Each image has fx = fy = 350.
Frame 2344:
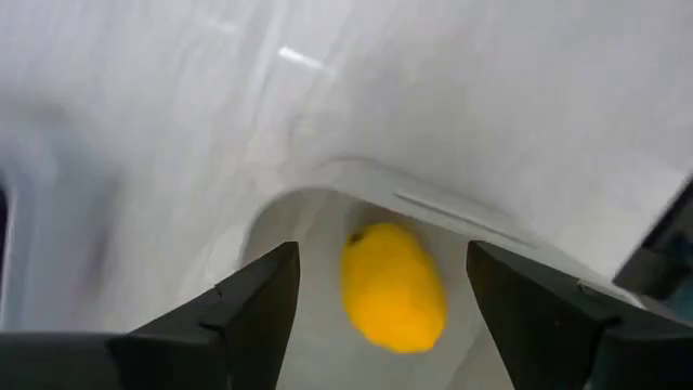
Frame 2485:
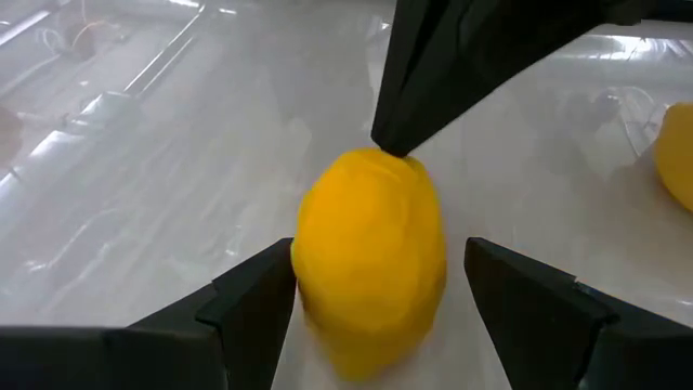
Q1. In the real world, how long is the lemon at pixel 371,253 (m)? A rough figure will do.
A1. Roughly 0.06 m.

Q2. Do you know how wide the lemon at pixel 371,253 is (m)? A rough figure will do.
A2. Roughly 0.04 m.

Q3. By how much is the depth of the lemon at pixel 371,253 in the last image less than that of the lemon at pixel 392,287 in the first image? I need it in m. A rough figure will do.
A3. 0.07 m.

